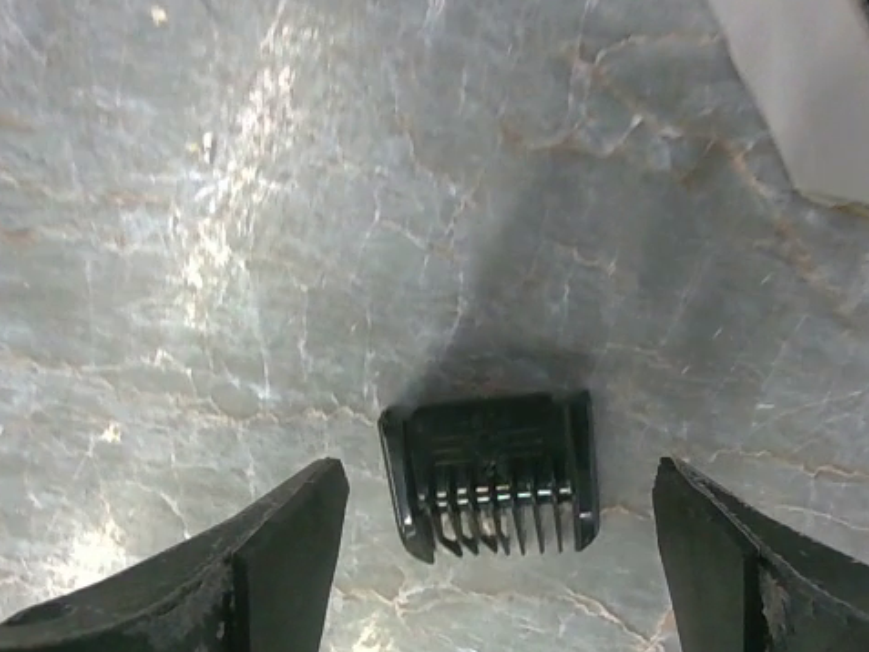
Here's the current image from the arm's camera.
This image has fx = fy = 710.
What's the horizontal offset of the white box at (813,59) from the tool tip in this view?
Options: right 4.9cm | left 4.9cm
right 4.9cm
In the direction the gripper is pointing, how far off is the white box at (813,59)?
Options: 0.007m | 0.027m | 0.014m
0.027m
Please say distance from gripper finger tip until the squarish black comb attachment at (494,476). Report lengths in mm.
11mm
